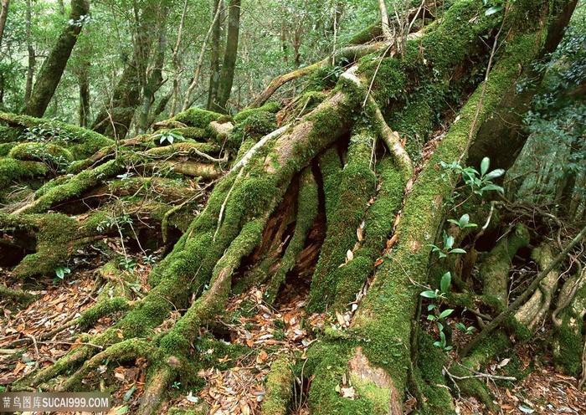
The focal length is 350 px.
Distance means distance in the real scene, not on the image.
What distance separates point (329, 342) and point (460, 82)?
4.45 metres

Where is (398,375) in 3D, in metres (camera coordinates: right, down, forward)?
(0.78, 1.25, 2.62)

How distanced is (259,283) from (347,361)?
151 cm

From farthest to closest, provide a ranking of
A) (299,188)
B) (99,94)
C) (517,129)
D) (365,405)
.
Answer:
(99,94) > (517,129) > (299,188) > (365,405)

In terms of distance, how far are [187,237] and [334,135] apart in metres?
2.14

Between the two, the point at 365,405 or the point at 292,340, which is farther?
the point at 292,340

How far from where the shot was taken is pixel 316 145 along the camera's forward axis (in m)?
4.28

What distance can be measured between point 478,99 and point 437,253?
2.15m

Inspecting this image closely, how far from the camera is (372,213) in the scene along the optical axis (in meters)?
3.69

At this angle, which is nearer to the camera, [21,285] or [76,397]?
[76,397]

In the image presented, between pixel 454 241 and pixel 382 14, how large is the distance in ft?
12.9

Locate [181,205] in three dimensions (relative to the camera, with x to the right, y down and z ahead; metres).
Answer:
(-1.46, -0.03, 4.59)

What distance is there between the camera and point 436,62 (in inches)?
196

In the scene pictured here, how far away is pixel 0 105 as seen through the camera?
384 inches

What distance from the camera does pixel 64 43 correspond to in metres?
7.70

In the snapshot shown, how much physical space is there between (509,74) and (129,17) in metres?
8.54

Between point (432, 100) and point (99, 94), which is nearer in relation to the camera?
point (432, 100)

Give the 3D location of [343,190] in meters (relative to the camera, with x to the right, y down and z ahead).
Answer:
(0.56, -0.19, 3.88)

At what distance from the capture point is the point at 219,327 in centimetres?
336

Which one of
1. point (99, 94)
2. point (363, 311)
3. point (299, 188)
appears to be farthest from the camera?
point (99, 94)

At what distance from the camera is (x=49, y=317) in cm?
373

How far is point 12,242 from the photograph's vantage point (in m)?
4.39

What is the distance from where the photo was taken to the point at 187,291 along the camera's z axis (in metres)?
3.50
